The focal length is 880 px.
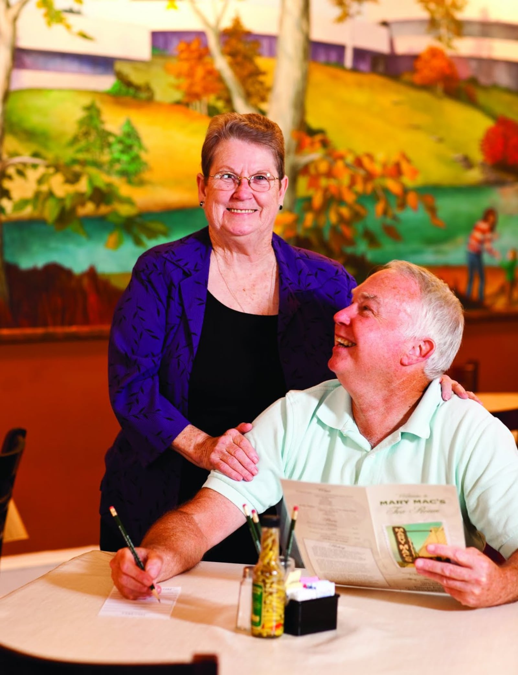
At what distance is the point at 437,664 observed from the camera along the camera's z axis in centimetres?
138

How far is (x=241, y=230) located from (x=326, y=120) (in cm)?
287

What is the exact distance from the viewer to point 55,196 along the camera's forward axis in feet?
13.7

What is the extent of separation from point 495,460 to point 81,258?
9.46 feet

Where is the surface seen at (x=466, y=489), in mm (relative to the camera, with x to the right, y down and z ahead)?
(431, 317, 1826)

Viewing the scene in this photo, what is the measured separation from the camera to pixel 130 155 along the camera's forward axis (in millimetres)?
4352

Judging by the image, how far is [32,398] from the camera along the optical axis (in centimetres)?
426

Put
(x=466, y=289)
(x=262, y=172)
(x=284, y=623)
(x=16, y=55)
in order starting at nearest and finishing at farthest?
1. (x=284, y=623)
2. (x=262, y=172)
3. (x=16, y=55)
4. (x=466, y=289)

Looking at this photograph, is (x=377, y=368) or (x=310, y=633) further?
(x=377, y=368)

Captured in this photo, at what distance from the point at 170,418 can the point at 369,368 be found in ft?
1.70

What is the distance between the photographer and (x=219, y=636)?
1.46 metres

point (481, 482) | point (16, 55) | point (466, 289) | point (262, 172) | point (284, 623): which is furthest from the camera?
point (466, 289)

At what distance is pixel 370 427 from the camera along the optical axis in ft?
6.44

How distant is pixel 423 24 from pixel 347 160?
991 mm

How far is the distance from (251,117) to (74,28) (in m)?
2.36

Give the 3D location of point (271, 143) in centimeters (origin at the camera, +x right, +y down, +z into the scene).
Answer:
(3, -48, 219)

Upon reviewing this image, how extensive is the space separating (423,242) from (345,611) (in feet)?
12.5

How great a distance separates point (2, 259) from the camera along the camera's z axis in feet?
13.6

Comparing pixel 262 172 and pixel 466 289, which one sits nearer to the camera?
pixel 262 172

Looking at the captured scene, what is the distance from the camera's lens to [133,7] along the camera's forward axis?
171 inches

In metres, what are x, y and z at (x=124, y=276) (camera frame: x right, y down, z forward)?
(-0.67, -0.30, 4.37)

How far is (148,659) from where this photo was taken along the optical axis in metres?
1.37
